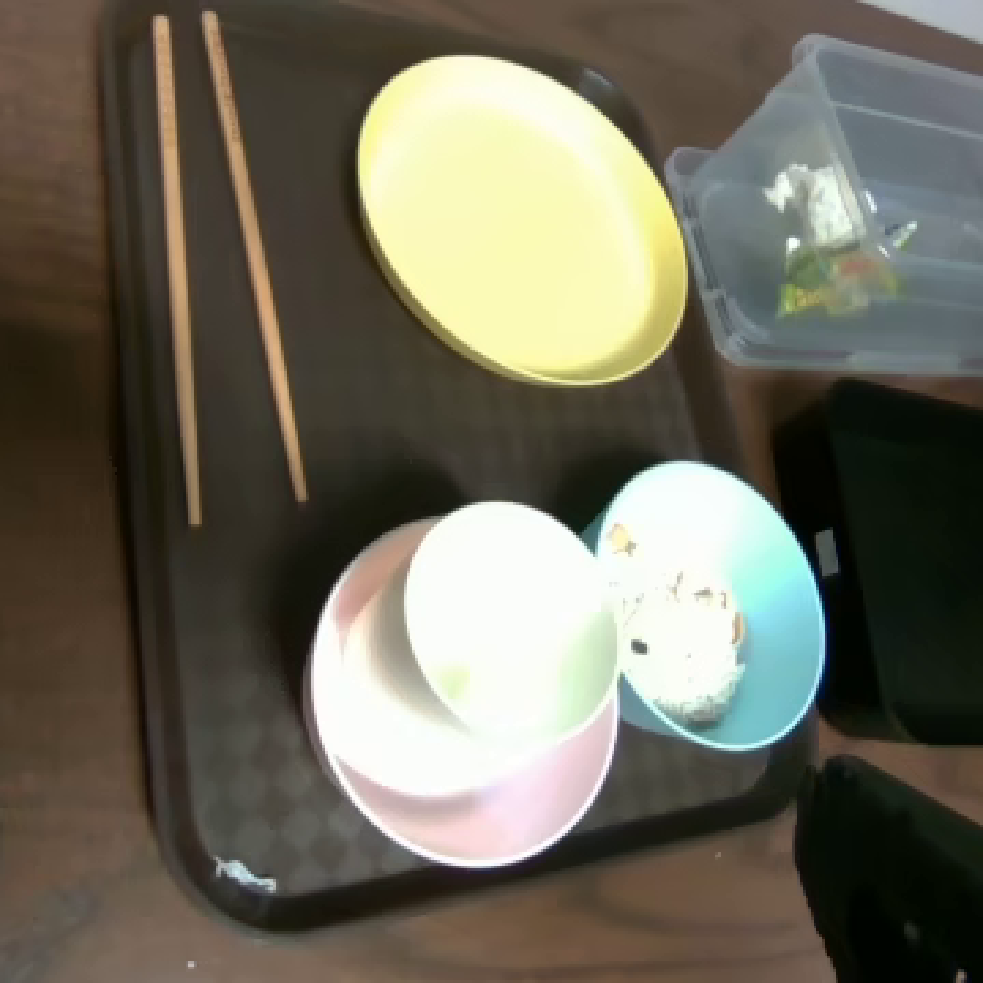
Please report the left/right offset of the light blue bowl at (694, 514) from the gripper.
Maybe 5.6 inches right.

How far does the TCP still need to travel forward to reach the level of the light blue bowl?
About 11.6 inches.

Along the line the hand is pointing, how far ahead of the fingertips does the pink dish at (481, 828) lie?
I'd say 6.0 inches.

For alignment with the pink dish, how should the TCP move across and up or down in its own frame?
That's 1.3 inches right and 6.5 inches down.

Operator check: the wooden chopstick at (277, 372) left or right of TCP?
For the wooden chopstick at (277, 372), it's left.

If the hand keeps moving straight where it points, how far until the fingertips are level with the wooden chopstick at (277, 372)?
11.0 inches.

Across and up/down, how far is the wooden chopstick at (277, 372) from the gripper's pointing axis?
You'd move 1.8 inches left and 1.7 inches down.

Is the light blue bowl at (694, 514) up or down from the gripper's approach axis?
You'd move down.

